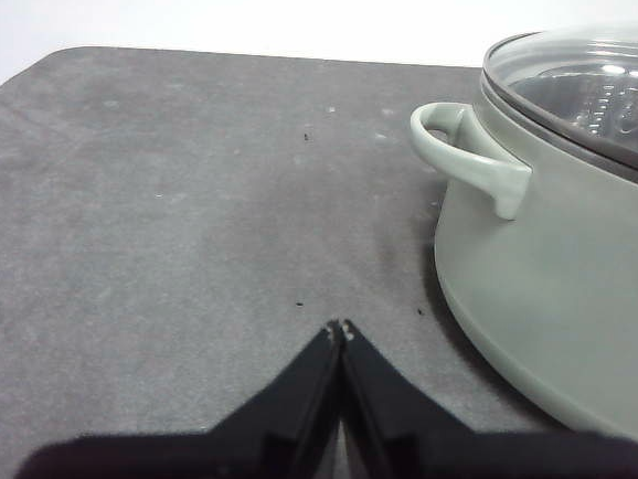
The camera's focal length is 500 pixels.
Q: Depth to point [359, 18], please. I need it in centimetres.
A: 70.6 cm
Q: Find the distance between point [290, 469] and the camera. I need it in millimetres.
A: 71 mm
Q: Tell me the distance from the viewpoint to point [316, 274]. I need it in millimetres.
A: 326 mm
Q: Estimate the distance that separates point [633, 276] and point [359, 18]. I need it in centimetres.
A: 62.6 cm
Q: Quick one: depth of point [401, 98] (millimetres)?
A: 606 mm
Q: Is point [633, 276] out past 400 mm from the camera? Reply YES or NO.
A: NO
